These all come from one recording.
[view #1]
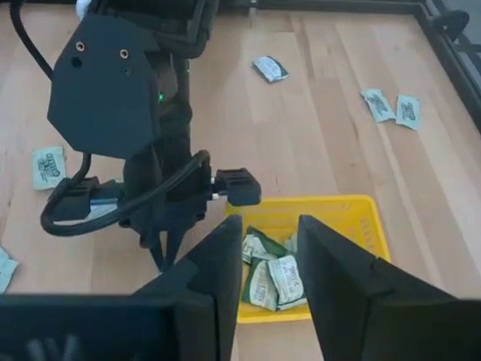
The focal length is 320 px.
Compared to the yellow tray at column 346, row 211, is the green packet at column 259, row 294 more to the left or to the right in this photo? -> left
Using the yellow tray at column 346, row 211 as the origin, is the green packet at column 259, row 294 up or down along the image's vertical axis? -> down
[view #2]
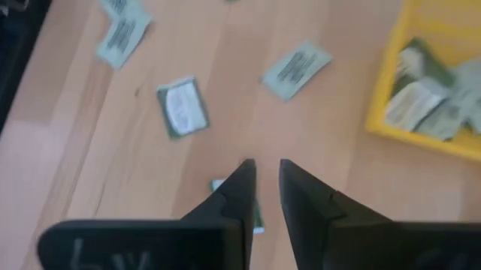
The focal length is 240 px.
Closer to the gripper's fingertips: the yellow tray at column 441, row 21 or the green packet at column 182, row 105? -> the green packet
